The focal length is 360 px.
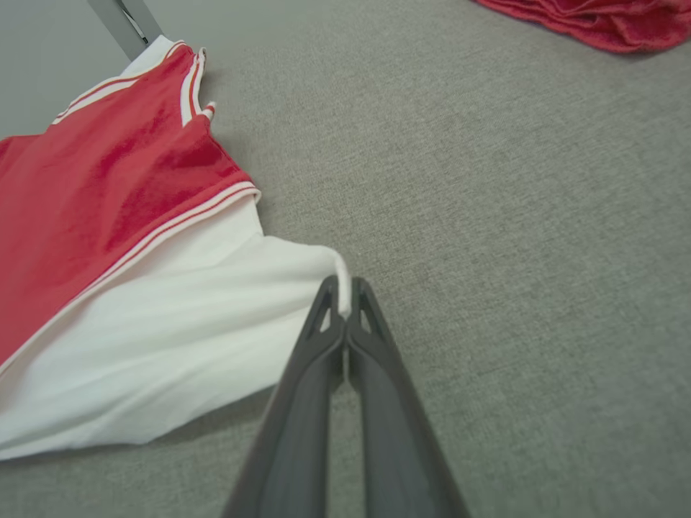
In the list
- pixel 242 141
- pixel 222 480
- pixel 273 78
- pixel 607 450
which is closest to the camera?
pixel 607 450

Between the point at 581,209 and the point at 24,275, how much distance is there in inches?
9.88

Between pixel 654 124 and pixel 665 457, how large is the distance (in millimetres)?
120

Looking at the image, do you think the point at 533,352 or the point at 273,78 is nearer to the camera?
the point at 533,352

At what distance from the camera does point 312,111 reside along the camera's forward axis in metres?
0.206

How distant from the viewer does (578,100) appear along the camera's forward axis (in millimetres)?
155

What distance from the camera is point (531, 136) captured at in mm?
151

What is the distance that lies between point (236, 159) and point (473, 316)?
0.153 m

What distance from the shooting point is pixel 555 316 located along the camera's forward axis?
10.9cm

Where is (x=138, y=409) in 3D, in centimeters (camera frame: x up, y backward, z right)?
(-5.1, -11.7, -7.0)

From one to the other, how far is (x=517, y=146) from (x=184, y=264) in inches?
5.85

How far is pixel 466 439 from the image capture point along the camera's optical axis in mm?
99

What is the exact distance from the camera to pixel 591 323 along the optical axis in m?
0.105

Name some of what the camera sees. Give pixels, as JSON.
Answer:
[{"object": "garment", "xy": [88, 273]}]

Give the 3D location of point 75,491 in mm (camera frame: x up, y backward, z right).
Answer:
(-86, -123, -100)

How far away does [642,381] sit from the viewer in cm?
9.4

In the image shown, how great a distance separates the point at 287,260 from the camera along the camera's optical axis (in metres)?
0.124

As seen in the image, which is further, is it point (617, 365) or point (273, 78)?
point (273, 78)
